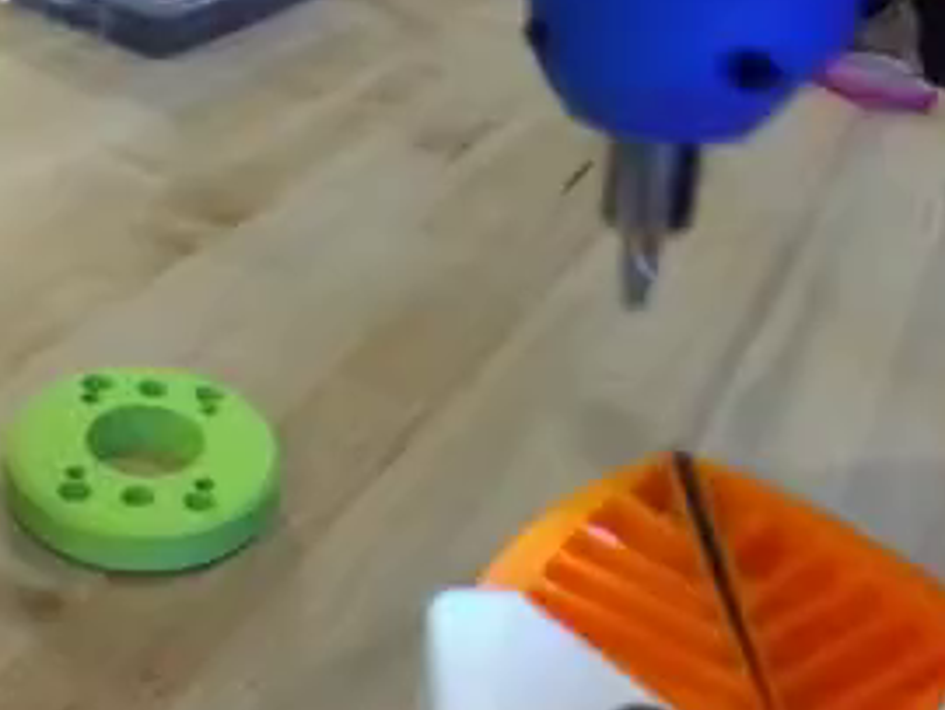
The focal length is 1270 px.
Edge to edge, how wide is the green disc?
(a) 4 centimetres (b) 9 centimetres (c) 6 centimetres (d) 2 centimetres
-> b
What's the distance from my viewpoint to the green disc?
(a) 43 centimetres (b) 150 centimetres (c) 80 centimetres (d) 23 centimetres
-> a
